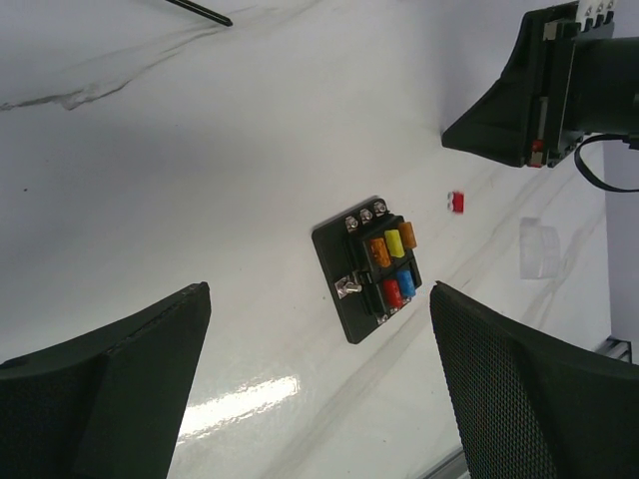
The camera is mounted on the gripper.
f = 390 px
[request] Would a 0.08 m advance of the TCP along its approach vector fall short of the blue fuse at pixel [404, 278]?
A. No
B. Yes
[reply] A
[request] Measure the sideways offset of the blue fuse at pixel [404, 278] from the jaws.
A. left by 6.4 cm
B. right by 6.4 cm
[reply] B
